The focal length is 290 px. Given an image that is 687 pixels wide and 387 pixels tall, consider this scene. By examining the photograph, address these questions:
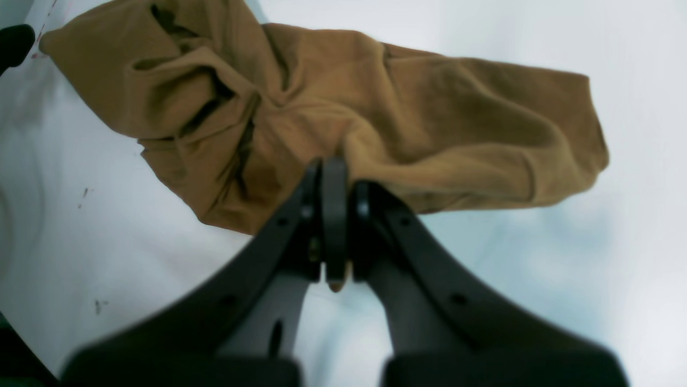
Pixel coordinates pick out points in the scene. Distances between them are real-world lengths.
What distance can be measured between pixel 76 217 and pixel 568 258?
0.469 metres

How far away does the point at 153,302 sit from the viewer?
266mm

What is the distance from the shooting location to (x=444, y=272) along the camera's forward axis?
2.60 inches

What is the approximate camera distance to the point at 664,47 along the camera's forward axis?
0.605 ft

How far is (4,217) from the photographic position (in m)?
0.387

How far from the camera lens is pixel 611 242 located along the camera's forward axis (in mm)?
181

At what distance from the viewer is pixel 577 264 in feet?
0.608

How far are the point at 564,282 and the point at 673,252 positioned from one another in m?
0.061

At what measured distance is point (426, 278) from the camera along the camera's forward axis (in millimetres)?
64

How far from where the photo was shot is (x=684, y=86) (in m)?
0.178

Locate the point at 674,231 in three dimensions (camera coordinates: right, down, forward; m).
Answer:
(0.197, 0.023, 0.171)

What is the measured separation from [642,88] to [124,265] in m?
0.442

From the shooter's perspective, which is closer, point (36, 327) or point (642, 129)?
point (642, 129)

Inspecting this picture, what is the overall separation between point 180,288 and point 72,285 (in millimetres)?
148

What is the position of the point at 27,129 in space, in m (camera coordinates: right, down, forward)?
(-0.455, -0.092, 0.415)

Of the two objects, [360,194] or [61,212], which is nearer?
[360,194]

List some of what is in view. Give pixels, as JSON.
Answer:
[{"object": "t-shirt", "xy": [429, 107]}]

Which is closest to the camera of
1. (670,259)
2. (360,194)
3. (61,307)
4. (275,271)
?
(275,271)
